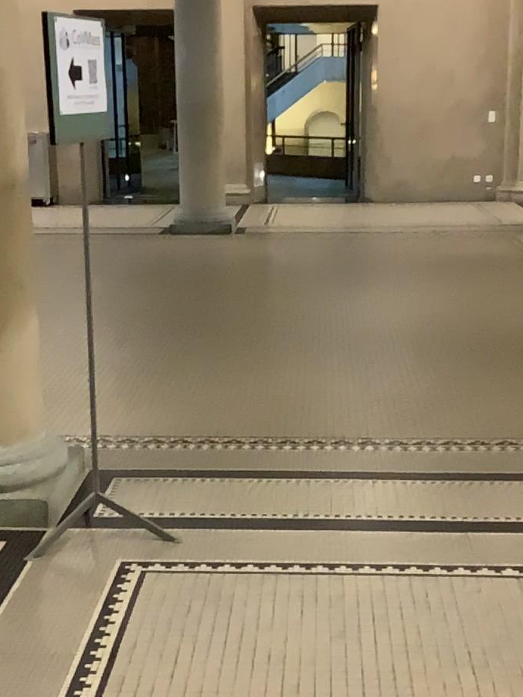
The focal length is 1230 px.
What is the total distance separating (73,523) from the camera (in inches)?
175

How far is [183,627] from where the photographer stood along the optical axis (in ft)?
12.0

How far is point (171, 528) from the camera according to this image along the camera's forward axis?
14.4 ft

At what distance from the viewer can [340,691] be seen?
10.7 ft

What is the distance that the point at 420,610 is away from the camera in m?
3.77
